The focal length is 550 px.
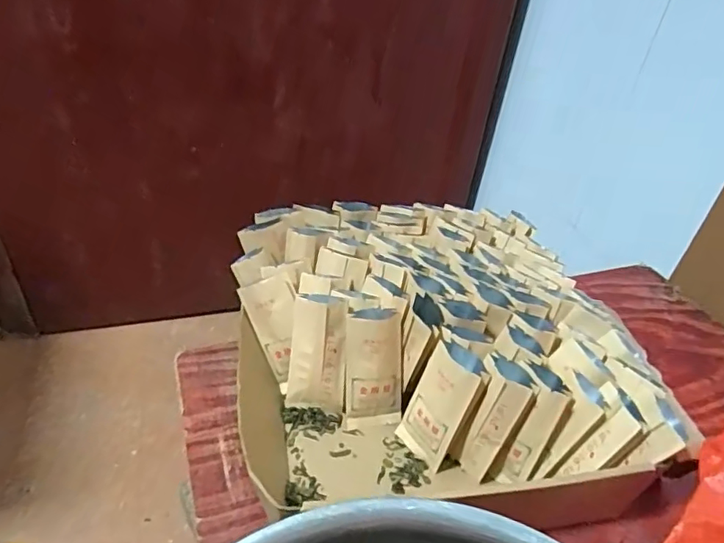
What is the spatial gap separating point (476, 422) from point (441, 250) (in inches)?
7.14

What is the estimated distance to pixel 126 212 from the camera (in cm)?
102.9

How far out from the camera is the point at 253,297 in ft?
1.641

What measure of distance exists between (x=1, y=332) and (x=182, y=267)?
406 millimetres

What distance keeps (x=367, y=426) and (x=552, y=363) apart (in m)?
0.174

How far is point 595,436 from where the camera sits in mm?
426

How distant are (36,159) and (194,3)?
0.379m

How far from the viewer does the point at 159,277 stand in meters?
1.143

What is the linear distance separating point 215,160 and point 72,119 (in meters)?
0.241

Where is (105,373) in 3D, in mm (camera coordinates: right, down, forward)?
(-538, 215, 1158)

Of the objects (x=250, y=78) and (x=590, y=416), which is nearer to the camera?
(x=590, y=416)

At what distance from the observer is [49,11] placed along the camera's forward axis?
2.781 ft

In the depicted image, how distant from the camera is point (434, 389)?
45.1cm

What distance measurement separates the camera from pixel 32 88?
889mm

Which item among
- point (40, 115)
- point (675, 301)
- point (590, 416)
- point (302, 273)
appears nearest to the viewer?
point (590, 416)

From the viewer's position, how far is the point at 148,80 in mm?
939

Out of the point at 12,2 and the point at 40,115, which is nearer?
the point at 12,2

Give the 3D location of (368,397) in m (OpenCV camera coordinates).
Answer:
(0.006, 0.113, 0.490)

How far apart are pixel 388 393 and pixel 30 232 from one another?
84.9 cm

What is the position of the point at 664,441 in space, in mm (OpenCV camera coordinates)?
(228, 128, 405)

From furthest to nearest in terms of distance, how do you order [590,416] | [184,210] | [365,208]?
[184,210] → [365,208] → [590,416]

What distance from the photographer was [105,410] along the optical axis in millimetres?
1090

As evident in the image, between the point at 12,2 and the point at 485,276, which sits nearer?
the point at 485,276
